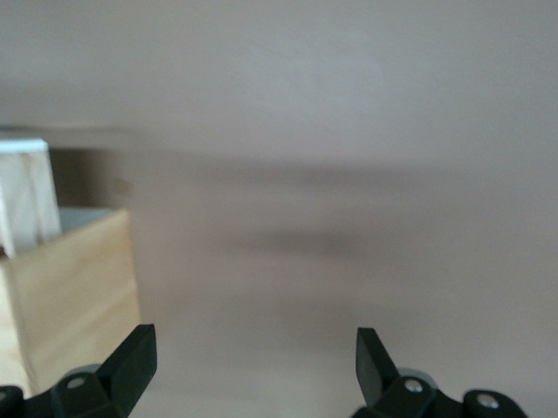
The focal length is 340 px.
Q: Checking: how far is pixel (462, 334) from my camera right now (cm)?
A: 48.0 cm.
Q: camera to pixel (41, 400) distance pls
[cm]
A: 10.5 cm.
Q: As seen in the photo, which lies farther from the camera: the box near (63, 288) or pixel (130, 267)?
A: Pixel (130, 267).
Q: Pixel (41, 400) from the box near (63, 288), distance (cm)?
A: 32.3 cm.
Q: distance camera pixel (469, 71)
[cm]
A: 39.3 cm.
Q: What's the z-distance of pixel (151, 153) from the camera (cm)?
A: 46.9 cm.
